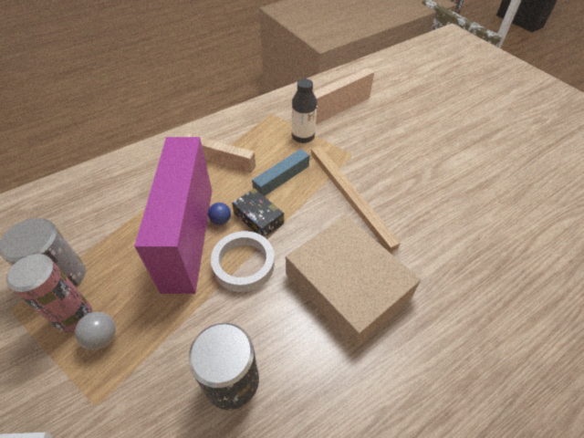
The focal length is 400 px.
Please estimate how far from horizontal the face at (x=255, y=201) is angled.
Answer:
0 degrees
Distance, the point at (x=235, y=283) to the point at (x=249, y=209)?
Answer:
14cm
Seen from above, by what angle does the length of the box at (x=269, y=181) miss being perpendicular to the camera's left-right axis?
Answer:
47 degrees
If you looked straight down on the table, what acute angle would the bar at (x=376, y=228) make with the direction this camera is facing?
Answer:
28 degrees
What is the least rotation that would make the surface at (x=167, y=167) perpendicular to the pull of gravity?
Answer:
0 degrees
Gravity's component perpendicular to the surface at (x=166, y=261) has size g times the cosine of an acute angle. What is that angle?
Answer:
90 degrees
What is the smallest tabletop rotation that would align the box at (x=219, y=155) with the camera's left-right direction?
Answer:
21 degrees
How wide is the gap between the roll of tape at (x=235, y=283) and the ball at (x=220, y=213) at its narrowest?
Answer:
3cm
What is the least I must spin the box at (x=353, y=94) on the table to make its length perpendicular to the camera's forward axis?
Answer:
37 degrees
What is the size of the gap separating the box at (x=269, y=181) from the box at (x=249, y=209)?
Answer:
1cm
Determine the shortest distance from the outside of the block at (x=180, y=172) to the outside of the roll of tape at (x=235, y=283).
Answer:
2cm
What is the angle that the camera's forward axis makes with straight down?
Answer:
38 degrees
